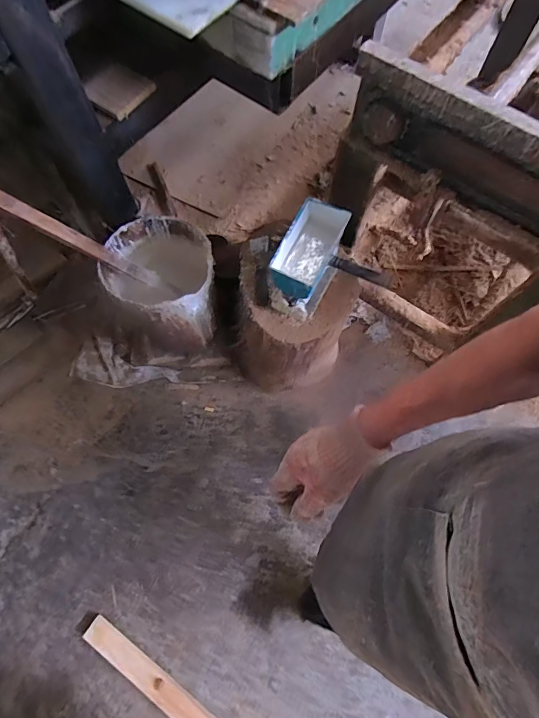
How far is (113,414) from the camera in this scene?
4.445 ft

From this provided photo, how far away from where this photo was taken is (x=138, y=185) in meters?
1.71

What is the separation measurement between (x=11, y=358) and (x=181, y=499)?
2.713 ft

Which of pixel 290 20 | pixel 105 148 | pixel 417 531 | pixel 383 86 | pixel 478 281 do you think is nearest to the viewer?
pixel 417 531

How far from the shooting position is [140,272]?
112.6 centimetres

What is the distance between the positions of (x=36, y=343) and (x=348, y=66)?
1954 millimetres

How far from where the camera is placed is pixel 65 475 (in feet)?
4.26

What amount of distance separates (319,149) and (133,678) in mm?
2025

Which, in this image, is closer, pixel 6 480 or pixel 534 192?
pixel 534 192

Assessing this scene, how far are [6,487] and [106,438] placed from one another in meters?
0.35

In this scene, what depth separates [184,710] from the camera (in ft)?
3.48

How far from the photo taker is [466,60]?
6.593 feet

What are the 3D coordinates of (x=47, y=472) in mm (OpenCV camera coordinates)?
(-729, 372, 1311)

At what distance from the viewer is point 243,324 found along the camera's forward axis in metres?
1.21

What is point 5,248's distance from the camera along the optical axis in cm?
128.4

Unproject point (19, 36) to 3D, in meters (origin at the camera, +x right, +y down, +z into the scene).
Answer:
(-0.460, -0.594, 0.734)

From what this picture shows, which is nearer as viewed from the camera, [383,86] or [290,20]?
[383,86]

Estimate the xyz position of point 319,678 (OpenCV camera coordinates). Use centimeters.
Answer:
(13.8, 88.7, 110.5)

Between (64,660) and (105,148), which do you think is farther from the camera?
(64,660)

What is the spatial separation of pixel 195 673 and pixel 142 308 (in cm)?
100.8

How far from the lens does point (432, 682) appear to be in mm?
491

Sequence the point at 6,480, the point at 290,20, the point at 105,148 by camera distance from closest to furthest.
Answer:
the point at 290,20 → the point at 105,148 → the point at 6,480

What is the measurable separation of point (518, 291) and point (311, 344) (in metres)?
0.47
